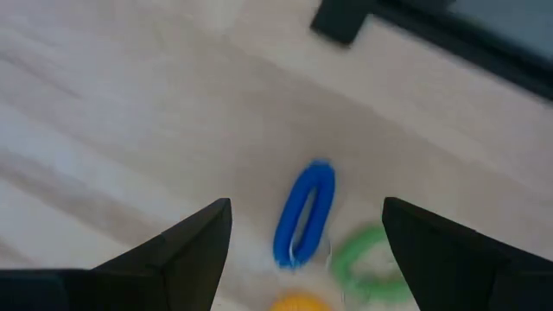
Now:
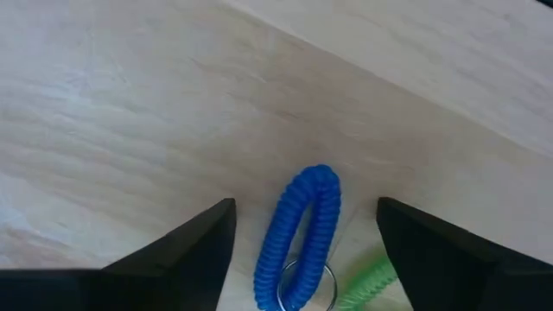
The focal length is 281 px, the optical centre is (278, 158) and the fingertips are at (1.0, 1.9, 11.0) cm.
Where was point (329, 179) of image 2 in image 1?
[328, 172]
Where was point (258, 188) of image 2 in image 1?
[274, 175]
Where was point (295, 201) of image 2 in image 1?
[303, 187]
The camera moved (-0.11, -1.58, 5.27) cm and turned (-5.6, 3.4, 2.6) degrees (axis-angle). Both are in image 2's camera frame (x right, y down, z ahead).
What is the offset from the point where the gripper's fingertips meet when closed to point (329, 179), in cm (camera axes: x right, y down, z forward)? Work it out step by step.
In image 1: (328, 172)
Lens distortion: small
Without the rotation = (328, 172) rotated by (5.6, -3.4, -2.6) degrees = (311, 143)
Parallax in y = 143 - 179 = -36 px
Pixels from centre = 143 - 158 = -15 px
Depth = (focal length * move down - pixels from centre * move ahead) / parallax = (281 * (-1.58) - (-15) * 5.27) / (-36) = (-443.98 - (-79.05)) / (-36) = -364.93 / (-36) = 10.1 cm
Right of the camera = (x - centre x) * depth / focal length = (329 - 278) * 10.1 / 281 = 1.8 cm
Down from the camera = (y - centre y) * depth / focal length = (179 - 158) * 10.1 / 281 = 0.8 cm
Offset = (right, down, depth) - fingertips = (1.8, 0.8, 10.1) - (1.0, 1.9, 11.0) = (0.8, -1.1, -0.9) cm
Between the fingers? maybe
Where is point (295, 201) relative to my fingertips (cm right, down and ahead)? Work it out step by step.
In image 1: (303, 187)
Lens distortion: small
Without the rotation = (303, 187) rotated by (5.6, -3.4, -2.6) degrees = (287, 159)
Parallax in y = 159 - 201 = -42 px
Pixels from centre = 159 - 158 = 1 px
Depth = (focal length * move down - pixels from centre * move ahead) / parallax = (281 * (-1.58) - 1 * 5.27) / (-42) = (-443.98 - 5.27) / (-42) = -449.25 / (-42) = 10.7 cm
Right of the camera = (x - centre x) * depth / focal length = (295 - 278) * 10.7 / 281 = 0.6 cm
Down from the camera = (y - centre y) * depth / focal length = (201 - 158) * 10.7 / 281 = 1.6 cm
Offset = (right, down, depth) - fingertips = (0.6, 1.6, 10.7) - (1.0, 1.9, 11.0) = (-0.4, -0.3, -0.3) cm
Between the fingers? yes
